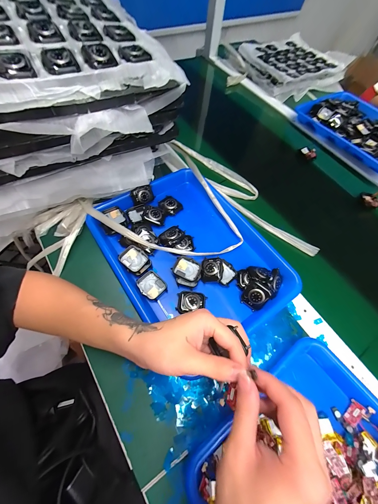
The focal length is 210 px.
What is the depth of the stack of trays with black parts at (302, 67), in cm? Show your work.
Endpoints: (248, 76), (354, 57)
True size ≈ 39.5 cm
Size in pixels = √((354 - 248)² + (76 - 57)²) = 108 px
Depth = focal length · true size / size in pixels = 210 · 39.5 / 108 = 76.8 cm
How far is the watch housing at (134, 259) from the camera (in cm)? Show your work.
Endpoints: (125, 249), (145, 268)
True size ≈ 4.8 cm
Size in pixels = √((145 - 125)² + (268 - 249)²) = 28 px
Depth = focal length · true size / size in pixels = 210 · 4.8 / 28 = 36.0 cm
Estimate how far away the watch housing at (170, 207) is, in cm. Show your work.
Endpoints: (165, 197), (177, 213)
True size ≈ 4.2 cm
Size in pixels = √((177 - 165)² + (213 - 197)²) = 20 px
Depth = focal length · true size / size in pixels = 210 · 4.2 / 20 = 44.1 cm
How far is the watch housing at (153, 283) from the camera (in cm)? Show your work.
Endpoints: (141, 276), (160, 295)
True size ≈ 4.5 cm
Size in pixels = √((160 - 141)² + (295 - 276)²) = 27 px
Depth = focal length · true size / size in pixels = 210 · 4.5 / 27 = 35.0 cm
